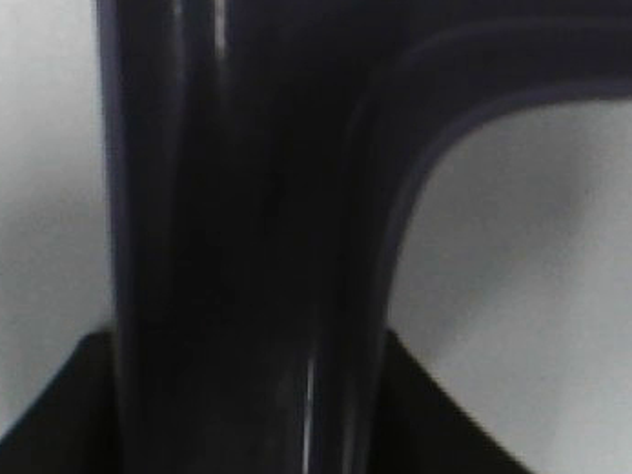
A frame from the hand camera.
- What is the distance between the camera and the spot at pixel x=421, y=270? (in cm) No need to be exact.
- 13 cm
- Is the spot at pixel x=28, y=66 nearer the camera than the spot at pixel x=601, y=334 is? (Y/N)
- Y
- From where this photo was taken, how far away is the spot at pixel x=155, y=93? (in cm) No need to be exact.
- 11 cm
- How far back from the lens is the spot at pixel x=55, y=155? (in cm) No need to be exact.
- 12 cm
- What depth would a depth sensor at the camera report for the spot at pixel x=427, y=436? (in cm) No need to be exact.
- 9 cm
